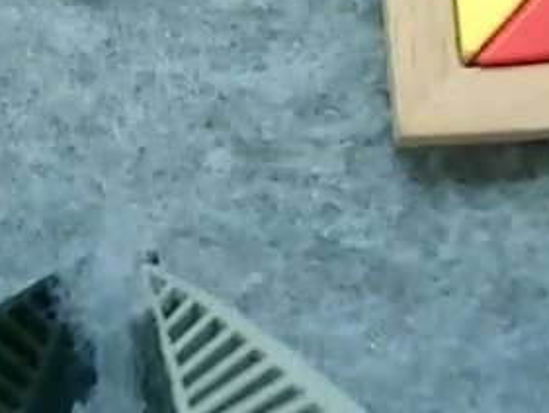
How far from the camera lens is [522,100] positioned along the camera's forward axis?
0.432 feet

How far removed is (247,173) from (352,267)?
2.2 centimetres

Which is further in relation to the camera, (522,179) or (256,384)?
(522,179)

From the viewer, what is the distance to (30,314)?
11.8cm

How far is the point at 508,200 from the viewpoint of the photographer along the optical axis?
137mm

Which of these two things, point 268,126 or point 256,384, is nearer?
point 256,384

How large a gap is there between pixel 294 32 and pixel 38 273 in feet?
0.188

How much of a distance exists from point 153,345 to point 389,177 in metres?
0.045

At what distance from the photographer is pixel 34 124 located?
0.145 m

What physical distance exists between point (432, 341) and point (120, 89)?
2.45 inches

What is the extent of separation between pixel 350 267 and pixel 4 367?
55 mm

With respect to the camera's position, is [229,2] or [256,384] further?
[229,2]

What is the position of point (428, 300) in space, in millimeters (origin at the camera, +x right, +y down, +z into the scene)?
(22, 14, 136)

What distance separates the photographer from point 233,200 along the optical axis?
0.460 ft

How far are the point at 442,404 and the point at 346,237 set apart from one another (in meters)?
0.027

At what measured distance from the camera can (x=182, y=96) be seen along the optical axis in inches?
5.64

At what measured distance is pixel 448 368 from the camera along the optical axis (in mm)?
135

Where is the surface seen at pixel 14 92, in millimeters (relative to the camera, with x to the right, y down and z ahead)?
(-44, -19, 146)

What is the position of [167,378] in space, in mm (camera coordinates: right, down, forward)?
(-13, 21, 109)

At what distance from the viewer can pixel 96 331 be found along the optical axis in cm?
13.4

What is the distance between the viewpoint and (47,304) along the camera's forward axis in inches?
4.81
